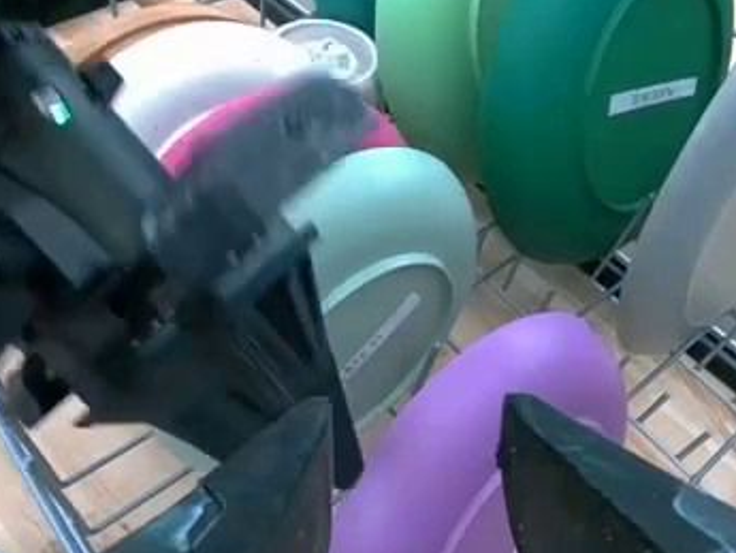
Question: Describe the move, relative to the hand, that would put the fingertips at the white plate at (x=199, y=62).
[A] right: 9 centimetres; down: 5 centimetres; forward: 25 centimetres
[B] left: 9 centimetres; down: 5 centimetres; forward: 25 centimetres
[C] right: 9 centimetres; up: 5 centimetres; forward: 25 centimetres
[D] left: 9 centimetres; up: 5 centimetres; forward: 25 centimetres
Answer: [D] left: 9 centimetres; up: 5 centimetres; forward: 25 centimetres

